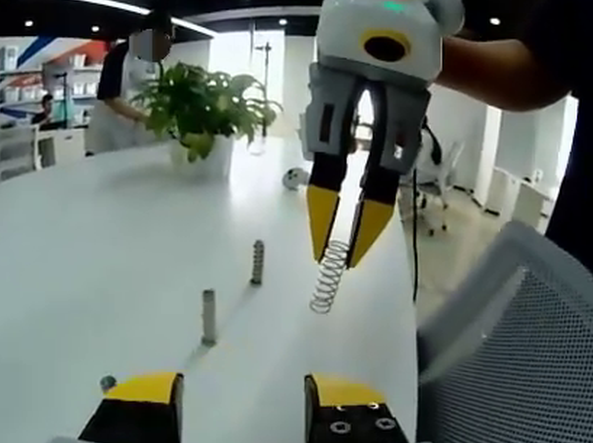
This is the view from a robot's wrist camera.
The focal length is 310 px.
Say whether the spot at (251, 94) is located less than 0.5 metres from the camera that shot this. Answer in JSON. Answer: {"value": false}
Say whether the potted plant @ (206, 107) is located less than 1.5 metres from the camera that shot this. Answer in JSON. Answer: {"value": true}
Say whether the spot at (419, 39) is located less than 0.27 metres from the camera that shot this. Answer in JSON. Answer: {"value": true}
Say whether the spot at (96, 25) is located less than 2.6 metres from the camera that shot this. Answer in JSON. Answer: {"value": false}
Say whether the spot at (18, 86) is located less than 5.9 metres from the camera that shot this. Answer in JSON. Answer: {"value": true}
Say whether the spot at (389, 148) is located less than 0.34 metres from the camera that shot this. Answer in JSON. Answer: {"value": true}
